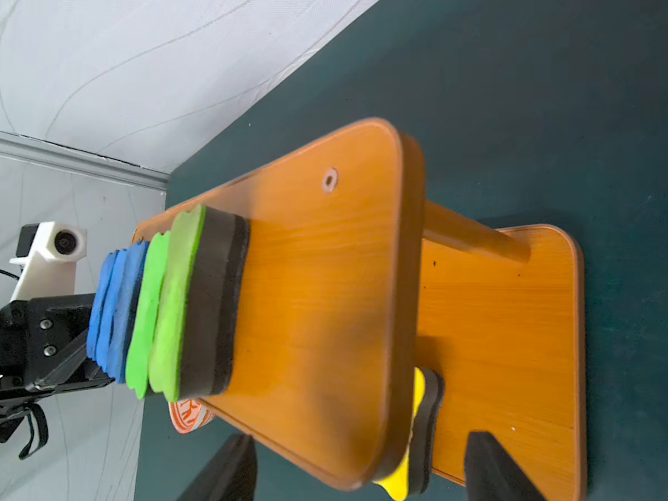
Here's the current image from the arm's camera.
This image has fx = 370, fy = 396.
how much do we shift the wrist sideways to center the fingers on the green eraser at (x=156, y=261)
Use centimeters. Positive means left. +8.6
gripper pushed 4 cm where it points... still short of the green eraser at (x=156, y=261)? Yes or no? Yes
